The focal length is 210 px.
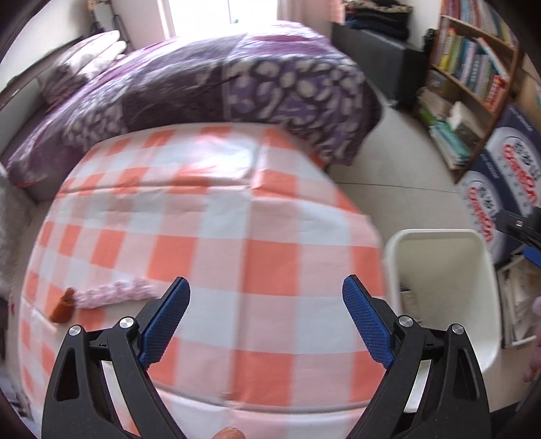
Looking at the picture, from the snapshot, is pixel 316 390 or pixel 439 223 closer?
pixel 316 390

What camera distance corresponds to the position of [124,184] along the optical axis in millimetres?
264

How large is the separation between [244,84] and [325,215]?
294 millimetres

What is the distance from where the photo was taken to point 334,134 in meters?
0.354

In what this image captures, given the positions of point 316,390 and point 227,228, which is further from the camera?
point 227,228

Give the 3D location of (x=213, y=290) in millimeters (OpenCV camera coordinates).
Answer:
(-53, 66, 194)

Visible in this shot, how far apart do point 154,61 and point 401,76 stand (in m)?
1.043

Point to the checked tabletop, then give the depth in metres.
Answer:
(220, 216), 0.232 metres

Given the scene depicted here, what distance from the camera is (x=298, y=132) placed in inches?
15.28

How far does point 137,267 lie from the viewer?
20.9 centimetres

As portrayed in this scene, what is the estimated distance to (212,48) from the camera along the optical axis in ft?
1.336

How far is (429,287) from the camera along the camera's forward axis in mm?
328

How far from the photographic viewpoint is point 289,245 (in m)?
0.214

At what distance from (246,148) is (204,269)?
0.190 metres

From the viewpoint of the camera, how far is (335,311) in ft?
0.585

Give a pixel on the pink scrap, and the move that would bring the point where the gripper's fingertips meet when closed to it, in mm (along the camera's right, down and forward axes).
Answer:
[115,292], offset (-174, 45, 54)

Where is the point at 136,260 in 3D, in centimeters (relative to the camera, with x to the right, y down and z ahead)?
(-15.7, 4.4, 21.4)

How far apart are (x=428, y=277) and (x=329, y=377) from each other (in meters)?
0.326

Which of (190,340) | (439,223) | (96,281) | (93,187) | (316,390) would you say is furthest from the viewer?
(439,223)
